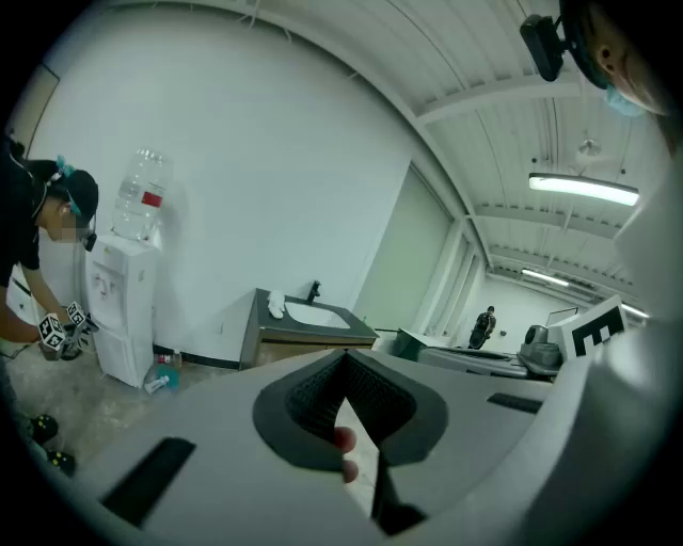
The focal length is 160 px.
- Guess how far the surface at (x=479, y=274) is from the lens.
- approximately 3.801 m
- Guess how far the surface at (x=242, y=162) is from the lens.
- approximately 0.757 m
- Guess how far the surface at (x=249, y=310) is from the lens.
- approximately 1.009 m
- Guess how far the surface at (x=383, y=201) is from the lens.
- approximately 1.366 m
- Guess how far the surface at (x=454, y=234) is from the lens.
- approximately 2.468 m
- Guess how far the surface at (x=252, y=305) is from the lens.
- approximately 0.986 m
